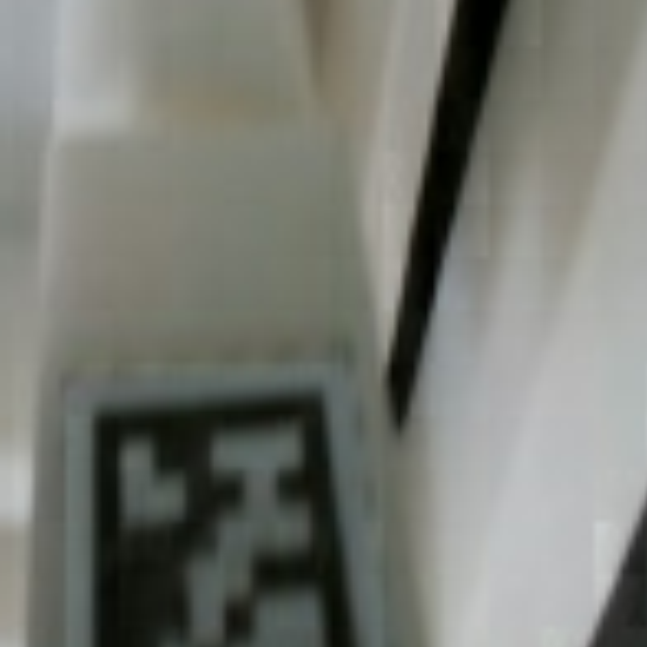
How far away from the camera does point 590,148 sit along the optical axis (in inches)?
4.84

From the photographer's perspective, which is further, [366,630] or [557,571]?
[557,571]

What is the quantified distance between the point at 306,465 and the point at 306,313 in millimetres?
11

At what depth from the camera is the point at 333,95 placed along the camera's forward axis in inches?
5.32

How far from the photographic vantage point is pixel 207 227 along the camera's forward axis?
96 millimetres

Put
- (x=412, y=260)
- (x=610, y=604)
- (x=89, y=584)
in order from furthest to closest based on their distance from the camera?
(x=610, y=604) > (x=412, y=260) > (x=89, y=584)

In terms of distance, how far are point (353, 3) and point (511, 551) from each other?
48 mm

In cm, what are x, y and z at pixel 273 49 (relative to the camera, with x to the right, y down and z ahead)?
(-0.6, -1.7, 11.7)

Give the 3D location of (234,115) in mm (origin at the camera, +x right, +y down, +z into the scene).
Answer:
(-9, -12, 110)

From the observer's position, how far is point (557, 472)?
0.141 m

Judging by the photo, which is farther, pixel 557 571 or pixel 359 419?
pixel 557 571

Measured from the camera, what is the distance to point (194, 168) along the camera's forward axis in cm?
10.0

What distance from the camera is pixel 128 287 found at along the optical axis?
0.092 meters

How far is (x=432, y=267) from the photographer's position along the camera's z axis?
0.159 metres

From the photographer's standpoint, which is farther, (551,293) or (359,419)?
(551,293)

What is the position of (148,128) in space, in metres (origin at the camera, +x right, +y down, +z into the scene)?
(-0.018, -0.011, 0.108)

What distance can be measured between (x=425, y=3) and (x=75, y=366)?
4.6 centimetres

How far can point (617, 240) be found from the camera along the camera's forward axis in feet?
0.417

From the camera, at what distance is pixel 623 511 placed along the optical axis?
146mm

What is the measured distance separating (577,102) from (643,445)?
0.031m

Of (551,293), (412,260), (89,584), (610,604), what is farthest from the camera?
(610,604)
